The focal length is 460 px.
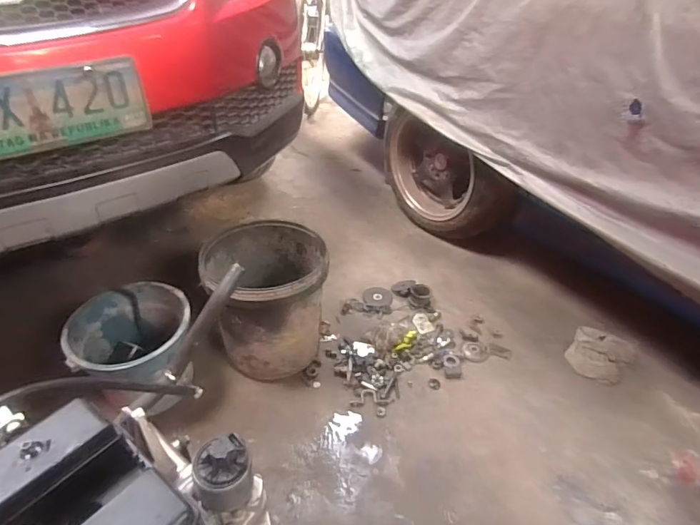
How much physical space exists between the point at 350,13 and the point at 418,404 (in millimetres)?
1492

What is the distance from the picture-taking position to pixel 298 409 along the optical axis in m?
1.156

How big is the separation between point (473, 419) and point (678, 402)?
53.2 centimetres

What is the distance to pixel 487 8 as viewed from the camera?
1321mm

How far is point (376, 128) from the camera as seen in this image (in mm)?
1929

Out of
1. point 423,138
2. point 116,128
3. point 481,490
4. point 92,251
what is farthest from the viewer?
point 423,138

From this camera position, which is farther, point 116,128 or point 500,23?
point 500,23

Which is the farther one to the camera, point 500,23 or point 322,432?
point 500,23

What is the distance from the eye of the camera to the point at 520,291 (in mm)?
1487

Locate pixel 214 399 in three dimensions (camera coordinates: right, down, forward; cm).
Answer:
(-32.9, 33.4, 112.1)

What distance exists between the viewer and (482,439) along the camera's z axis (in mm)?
1139

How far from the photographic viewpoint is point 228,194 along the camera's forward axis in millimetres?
2144

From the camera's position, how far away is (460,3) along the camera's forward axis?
1.389 m

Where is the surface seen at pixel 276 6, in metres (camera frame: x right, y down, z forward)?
(-0.207, -0.727, 1.306)

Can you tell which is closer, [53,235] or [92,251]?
[53,235]

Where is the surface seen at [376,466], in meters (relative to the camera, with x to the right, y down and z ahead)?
(0.059, 0.465, 1.051)

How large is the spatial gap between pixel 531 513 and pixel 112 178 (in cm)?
117.5

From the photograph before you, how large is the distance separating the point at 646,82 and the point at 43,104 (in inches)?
49.80

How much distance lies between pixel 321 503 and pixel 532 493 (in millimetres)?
469

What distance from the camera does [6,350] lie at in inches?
54.82

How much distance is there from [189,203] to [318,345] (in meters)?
0.982

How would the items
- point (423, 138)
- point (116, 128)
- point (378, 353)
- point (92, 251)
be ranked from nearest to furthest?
point (116, 128) < point (378, 353) < point (92, 251) < point (423, 138)

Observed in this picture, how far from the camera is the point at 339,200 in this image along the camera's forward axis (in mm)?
2000
